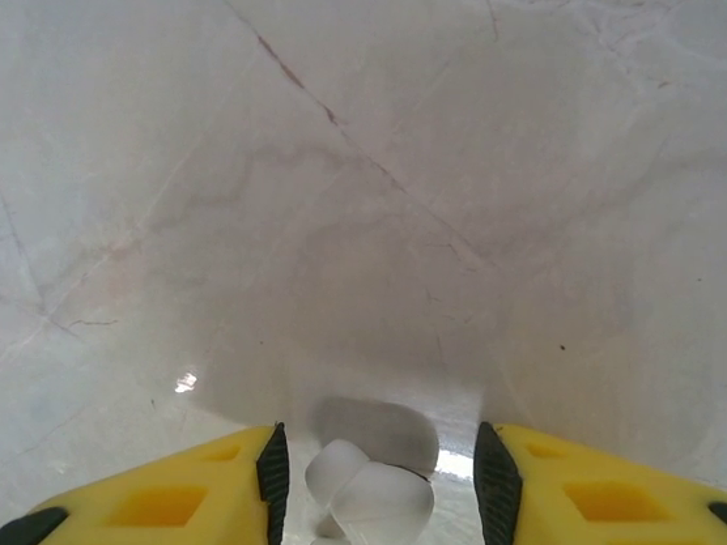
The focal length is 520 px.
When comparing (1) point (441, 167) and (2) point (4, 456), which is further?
(2) point (4, 456)

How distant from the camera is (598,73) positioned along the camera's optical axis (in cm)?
7.0

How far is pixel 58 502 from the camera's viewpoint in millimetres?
66

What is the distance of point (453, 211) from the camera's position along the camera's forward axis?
0.080 m

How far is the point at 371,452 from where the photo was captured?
0.098 meters

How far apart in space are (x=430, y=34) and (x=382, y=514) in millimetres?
76

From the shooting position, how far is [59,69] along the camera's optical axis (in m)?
0.085

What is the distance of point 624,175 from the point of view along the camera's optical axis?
74mm

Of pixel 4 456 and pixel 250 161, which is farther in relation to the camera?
pixel 4 456

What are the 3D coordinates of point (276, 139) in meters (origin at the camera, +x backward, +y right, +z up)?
(-0.082, -0.014, 0.021)

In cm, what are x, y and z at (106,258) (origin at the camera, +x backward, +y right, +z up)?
(-9.5, -4.8, 0.3)

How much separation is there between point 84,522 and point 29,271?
0.189 feet

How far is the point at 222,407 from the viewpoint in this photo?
10.1 centimetres

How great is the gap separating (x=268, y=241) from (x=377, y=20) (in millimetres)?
39

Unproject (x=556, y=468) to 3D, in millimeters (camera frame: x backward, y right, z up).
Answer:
(-72, 27, -27)

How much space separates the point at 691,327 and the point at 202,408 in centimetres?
8.8

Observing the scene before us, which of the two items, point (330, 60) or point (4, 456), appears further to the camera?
point (4, 456)

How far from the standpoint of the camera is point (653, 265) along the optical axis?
0.077m

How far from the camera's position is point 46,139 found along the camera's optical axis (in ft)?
0.295
